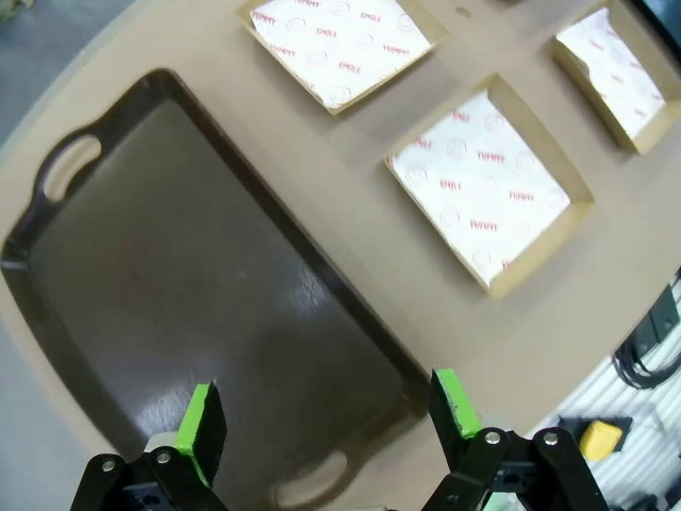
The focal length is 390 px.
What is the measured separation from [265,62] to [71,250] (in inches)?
10.33

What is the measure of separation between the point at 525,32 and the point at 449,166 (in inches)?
7.02

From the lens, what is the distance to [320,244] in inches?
12.59

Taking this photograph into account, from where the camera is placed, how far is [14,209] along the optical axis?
1.076 ft

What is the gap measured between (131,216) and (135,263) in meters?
0.043

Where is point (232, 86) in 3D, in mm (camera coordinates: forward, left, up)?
(319, 92, 161)

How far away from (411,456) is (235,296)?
21.5cm

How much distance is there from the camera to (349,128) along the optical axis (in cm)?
31.7

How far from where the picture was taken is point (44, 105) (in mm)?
325

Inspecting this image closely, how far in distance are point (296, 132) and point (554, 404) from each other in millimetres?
351

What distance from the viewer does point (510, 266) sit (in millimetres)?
311

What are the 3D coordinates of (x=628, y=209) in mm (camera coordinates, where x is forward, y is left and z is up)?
(309, -300, 55)

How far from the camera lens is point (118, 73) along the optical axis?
1.055 feet

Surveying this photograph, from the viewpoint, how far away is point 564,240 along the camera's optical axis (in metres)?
0.284

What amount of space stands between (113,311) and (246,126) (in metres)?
0.212

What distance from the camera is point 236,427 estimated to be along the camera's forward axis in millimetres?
324

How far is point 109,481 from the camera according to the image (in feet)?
0.238

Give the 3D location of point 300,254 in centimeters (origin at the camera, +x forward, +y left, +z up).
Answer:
(31.4, 2.7, 0.7)
